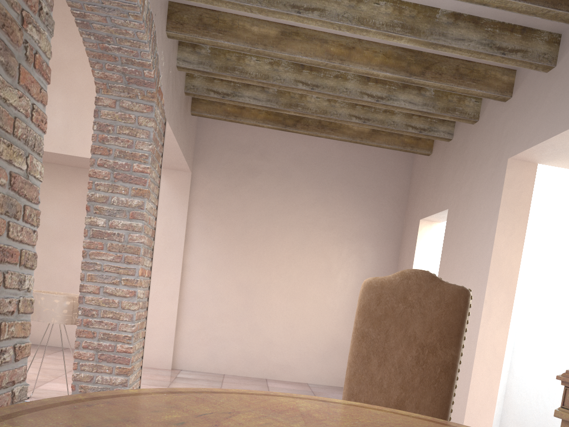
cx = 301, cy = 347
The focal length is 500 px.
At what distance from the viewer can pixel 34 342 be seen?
20.9ft

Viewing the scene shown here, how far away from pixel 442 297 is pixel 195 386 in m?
3.57

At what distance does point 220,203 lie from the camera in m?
5.76

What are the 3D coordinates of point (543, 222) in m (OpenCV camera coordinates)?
(3.98, -2.06, 8.27)

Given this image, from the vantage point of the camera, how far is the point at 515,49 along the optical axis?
3168mm

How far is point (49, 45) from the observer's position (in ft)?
5.46

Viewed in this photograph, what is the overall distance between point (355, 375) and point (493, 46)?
7.92 feet

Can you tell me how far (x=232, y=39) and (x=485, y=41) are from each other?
167 cm

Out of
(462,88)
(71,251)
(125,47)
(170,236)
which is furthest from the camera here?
(71,251)

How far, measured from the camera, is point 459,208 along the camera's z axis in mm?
4459

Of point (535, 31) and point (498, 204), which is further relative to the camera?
point (498, 204)

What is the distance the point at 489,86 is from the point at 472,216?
37.8 inches

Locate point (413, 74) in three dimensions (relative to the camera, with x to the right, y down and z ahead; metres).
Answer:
(0.81, -1.97, 3.64)

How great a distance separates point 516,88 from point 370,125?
140 cm

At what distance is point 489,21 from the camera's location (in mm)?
3130

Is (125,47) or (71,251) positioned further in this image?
(71,251)

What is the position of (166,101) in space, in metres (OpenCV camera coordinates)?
(-1.00, -1.82, 3.72)

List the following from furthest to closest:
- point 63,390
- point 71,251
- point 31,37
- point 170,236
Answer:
point 71,251 > point 170,236 > point 63,390 > point 31,37

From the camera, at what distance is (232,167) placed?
5728 millimetres

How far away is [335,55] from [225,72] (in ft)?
3.14

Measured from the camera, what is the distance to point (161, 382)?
16.7ft

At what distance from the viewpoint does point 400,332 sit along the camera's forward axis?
2.09 meters

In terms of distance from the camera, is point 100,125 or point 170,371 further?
point 170,371
